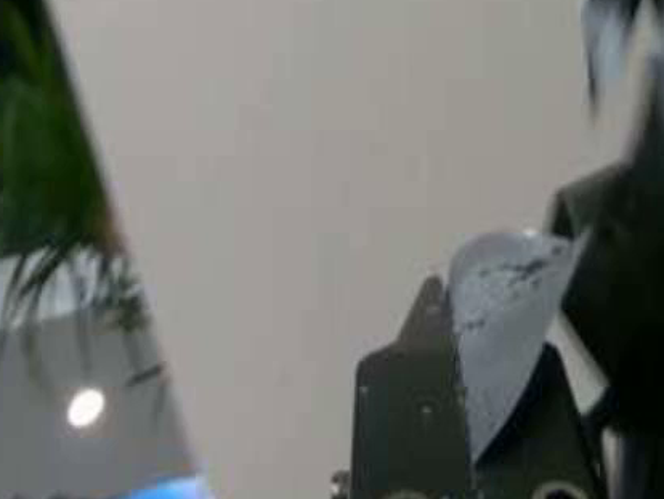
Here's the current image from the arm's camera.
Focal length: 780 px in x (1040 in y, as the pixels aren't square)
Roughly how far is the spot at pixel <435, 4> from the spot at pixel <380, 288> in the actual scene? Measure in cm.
roughly 8.1 centimeters
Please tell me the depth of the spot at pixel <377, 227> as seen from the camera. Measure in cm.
roughly 27.5 centimeters
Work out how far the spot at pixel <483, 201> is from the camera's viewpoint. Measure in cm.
roughly 23.2 centimeters
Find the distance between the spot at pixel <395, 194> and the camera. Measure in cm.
roughly 26.5 centimeters
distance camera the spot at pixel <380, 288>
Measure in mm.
roughly 281 millimeters
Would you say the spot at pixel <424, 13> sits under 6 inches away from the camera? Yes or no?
no
